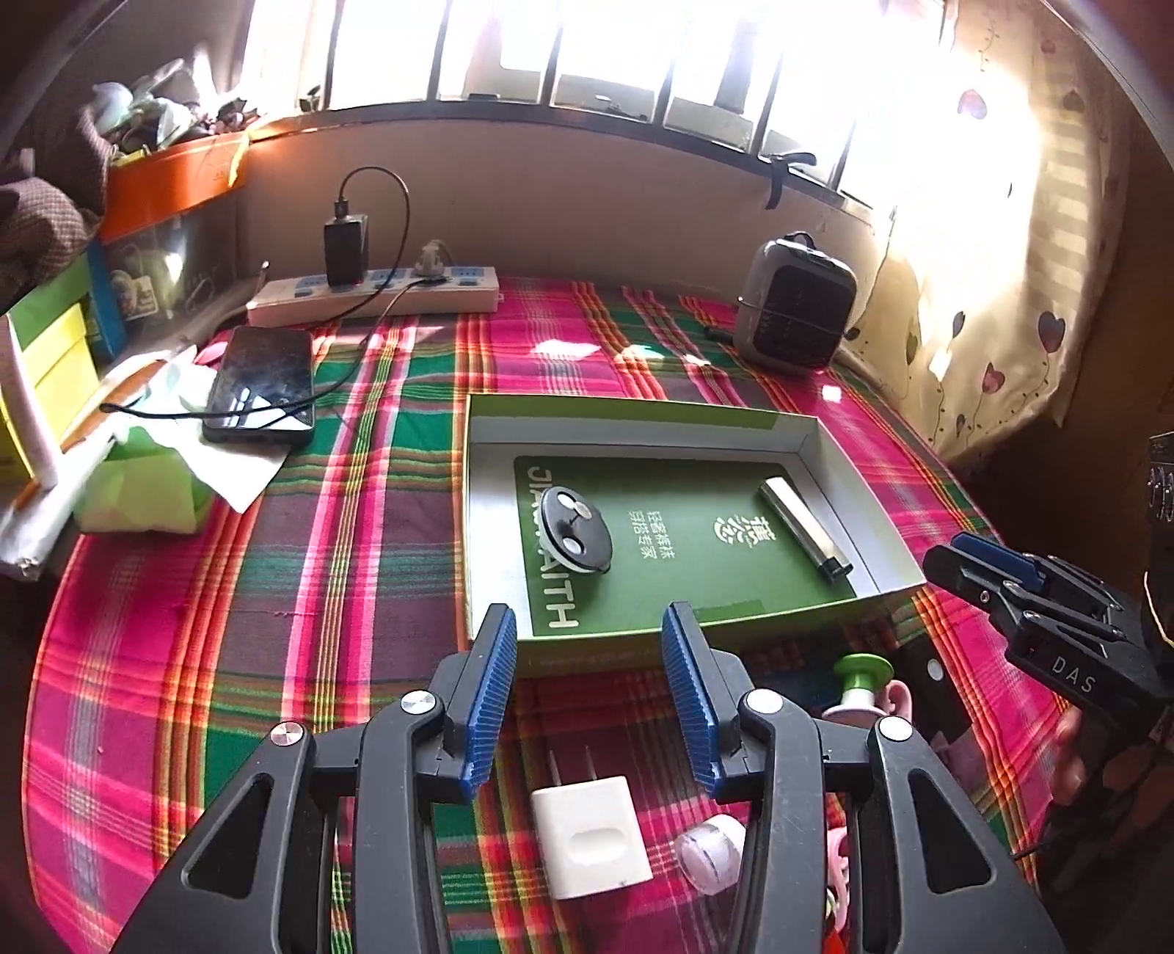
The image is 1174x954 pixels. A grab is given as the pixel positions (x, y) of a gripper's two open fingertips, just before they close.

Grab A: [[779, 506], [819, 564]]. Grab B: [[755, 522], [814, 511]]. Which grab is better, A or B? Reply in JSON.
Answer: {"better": "B", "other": "too_narrow"}

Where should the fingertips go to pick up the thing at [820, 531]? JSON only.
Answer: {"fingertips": [[758, 483], [841, 591]]}

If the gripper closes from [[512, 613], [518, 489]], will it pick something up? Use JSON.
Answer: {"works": false, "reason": "slips"}

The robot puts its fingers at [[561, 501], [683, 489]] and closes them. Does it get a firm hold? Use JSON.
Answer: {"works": false, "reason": "finger_hits_object"}

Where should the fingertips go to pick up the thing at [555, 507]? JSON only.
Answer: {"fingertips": [[511, 530], [632, 560]]}

